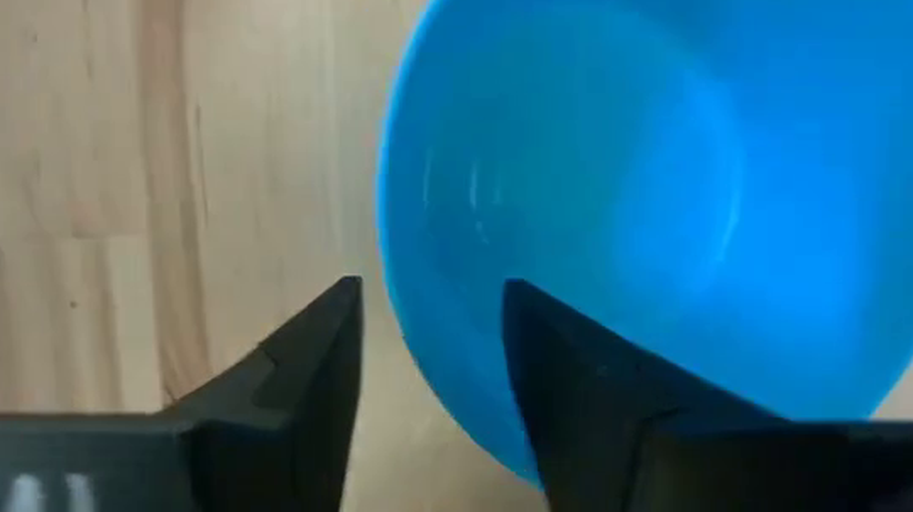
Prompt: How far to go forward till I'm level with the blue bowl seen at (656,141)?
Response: 0.042 m along the approach axis.

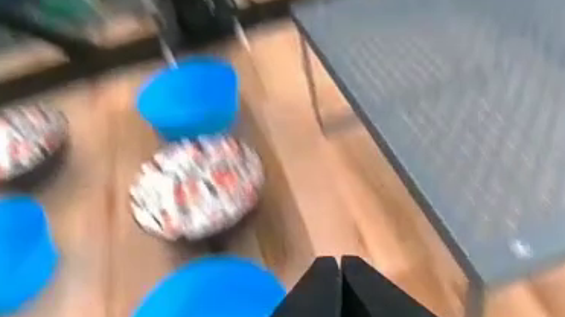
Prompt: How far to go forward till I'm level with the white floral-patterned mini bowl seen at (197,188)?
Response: 0.351 m along the approach axis.

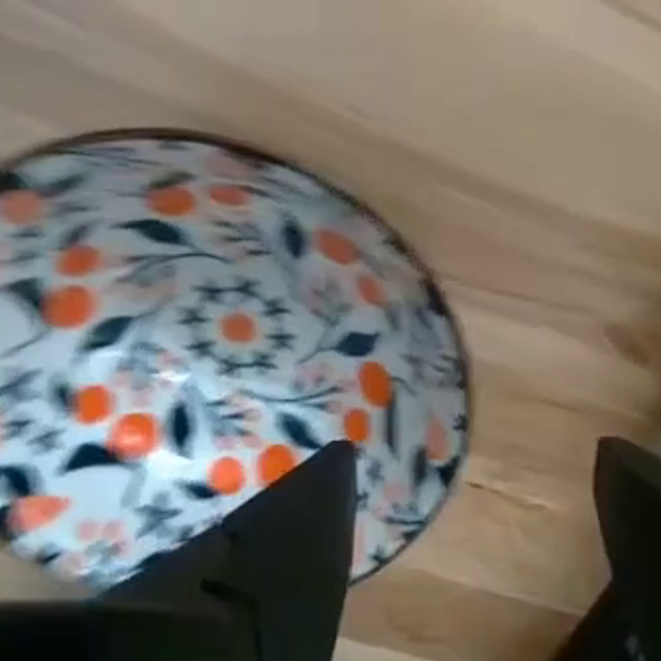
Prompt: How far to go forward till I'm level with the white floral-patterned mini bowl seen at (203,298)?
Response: 0.079 m along the approach axis.

